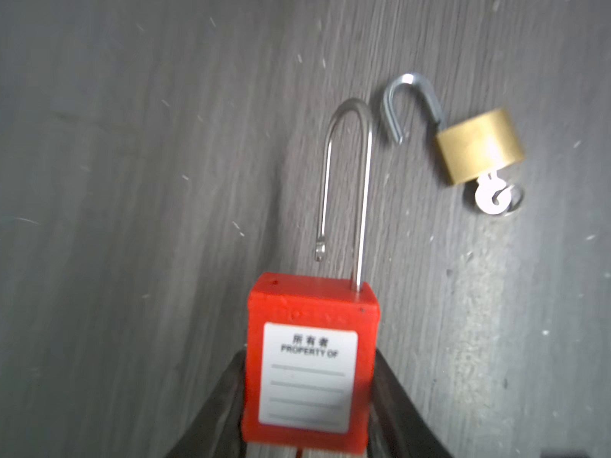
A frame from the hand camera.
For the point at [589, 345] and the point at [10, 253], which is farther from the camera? The point at [10, 253].
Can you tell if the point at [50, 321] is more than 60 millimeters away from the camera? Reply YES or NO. YES.
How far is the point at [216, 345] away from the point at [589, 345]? Around 190 millimeters.
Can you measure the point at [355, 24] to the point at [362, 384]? Around 168 millimeters.
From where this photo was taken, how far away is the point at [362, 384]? Around 78 millimeters.
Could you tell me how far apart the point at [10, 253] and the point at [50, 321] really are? Around 47 millimeters.
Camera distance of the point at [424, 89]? Around 134 millimeters.
